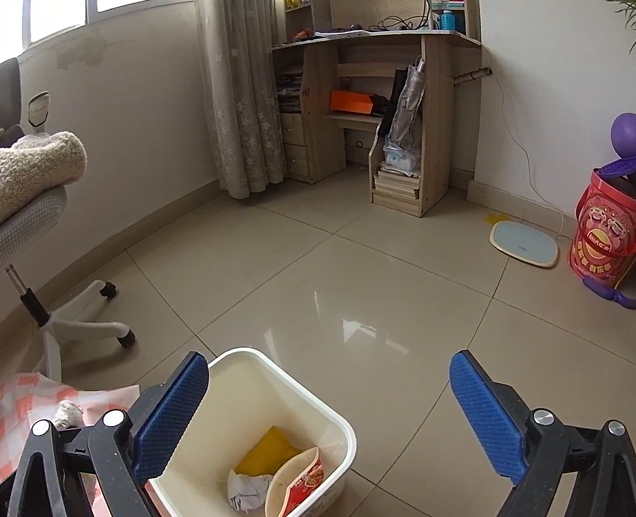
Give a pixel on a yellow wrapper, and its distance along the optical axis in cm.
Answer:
(267, 451), 46.9 cm

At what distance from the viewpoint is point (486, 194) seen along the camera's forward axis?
1.146m

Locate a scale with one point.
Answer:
(524, 244)

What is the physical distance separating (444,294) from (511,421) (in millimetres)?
800

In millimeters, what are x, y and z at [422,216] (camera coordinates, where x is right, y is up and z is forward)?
(417, 170, 1149)

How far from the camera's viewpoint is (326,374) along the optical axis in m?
0.644

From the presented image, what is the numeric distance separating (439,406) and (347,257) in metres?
0.567

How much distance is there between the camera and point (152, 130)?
1143 mm

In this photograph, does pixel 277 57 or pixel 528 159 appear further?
pixel 277 57

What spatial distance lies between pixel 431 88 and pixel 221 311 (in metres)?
0.996

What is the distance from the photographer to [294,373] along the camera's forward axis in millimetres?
656

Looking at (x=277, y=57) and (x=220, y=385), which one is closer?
(x=220, y=385)

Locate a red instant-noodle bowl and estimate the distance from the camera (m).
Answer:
[297,485], 0.348 m

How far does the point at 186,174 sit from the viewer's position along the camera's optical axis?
4.460 feet

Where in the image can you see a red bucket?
[612,231]

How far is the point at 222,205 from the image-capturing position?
1.417m

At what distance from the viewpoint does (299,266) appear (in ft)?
3.210

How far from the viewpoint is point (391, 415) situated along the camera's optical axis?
0.541m

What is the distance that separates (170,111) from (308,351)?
122.3 cm

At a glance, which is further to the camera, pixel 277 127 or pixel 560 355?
pixel 277 127

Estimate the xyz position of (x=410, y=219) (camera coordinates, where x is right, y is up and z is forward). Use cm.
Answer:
(36.1, 15.7, 114.6)
